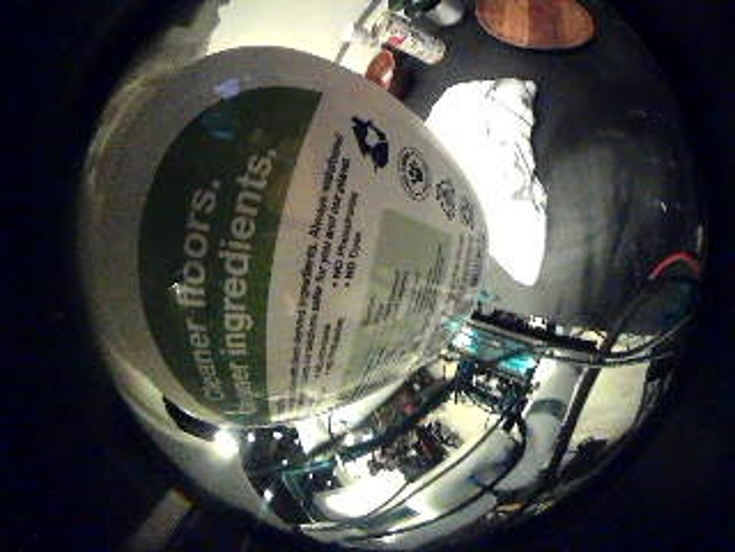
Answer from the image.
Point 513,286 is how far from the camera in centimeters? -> 28.8 cm
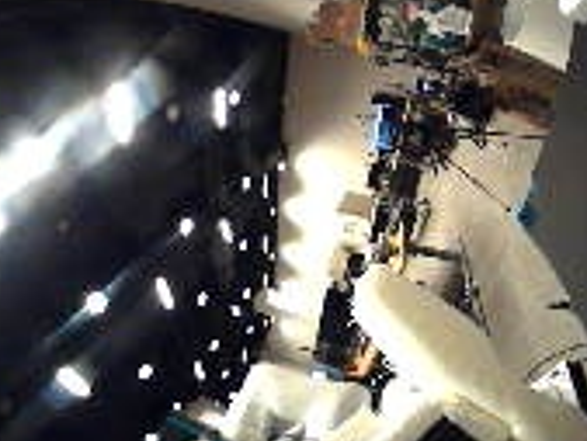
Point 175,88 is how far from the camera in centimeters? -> 313.7 cm
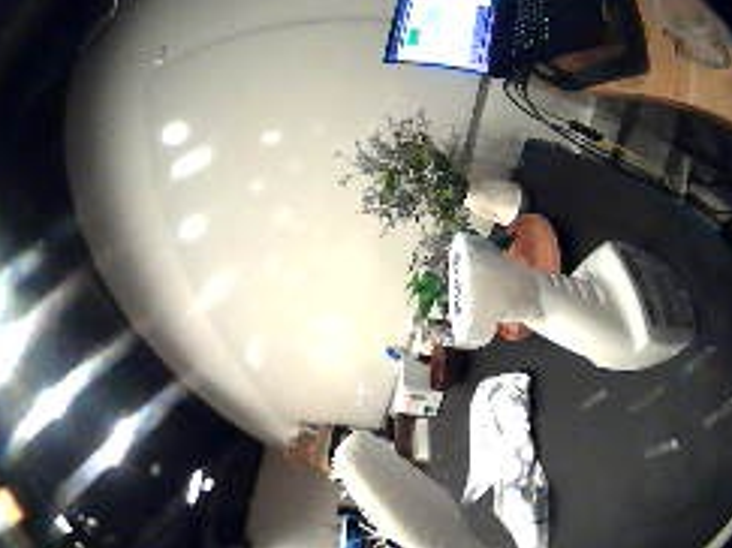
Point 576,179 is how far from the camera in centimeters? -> 26.8 cm
